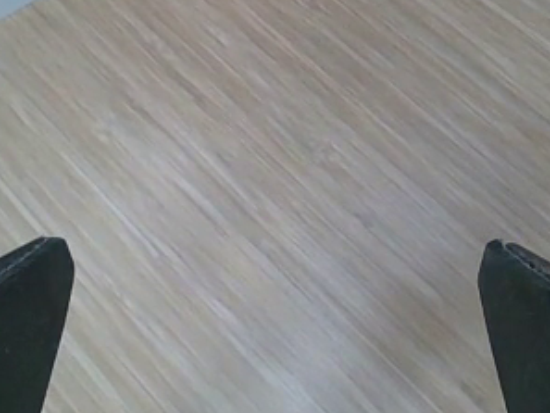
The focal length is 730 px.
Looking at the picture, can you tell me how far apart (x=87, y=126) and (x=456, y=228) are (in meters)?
0.184

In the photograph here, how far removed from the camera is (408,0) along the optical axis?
0.316 metres

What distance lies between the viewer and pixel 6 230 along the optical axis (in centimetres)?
36.9

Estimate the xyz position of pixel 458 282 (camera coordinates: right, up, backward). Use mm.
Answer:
(76, -31, -300)

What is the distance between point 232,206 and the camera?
1.092 ft

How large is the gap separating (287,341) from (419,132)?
10.7 centimetres

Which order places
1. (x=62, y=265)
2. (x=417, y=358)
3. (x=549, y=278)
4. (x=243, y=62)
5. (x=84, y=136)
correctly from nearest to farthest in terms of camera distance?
(x=549, y=278)
(x=62, y=265)
(x=417, y=358)
(x=243, y=62)
(x=84, y=136)

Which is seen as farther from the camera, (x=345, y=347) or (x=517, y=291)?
(x=345, y=347)

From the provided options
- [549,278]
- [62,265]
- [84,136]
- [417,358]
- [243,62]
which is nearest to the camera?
[549,278]

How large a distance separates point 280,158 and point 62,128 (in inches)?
4.58

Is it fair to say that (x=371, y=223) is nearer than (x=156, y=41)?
Yes

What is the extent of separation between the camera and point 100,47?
361mm

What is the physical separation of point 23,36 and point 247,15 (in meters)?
0.124

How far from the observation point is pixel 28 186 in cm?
36.7

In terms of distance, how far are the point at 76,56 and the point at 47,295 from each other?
251 mm

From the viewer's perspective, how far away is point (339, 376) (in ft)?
1.024

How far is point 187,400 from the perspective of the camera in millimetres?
332

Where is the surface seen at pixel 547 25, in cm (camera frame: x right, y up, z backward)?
(11.4, 7.6, -29.7)

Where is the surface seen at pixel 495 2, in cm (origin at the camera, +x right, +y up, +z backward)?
(9.4, 8.7, -30.4)

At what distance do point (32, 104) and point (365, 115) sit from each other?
173 millimetres

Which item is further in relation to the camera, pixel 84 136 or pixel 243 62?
pixel 84 136

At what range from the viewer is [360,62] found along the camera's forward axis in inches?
12.61

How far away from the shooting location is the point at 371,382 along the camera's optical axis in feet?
1.010
